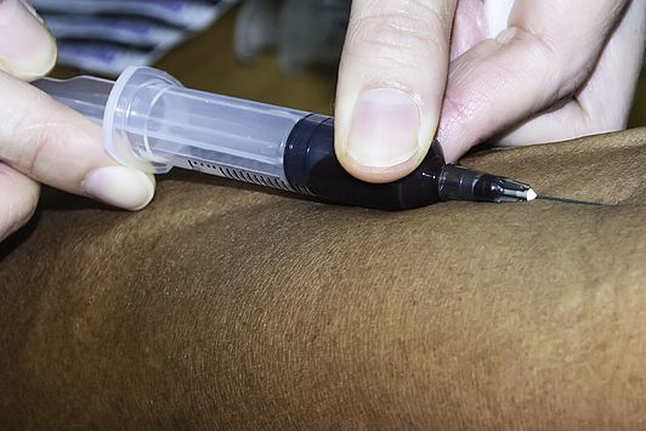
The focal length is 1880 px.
The estimated width of the syringe near (253, 143) is 14 millimetres.
